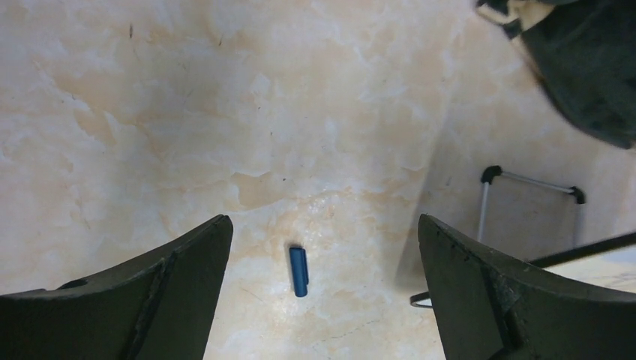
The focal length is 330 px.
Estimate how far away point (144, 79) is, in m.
0.217
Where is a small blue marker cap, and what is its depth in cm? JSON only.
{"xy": [299, 271], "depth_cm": 26.3}
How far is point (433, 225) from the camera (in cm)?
12.7
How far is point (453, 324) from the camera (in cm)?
10.7
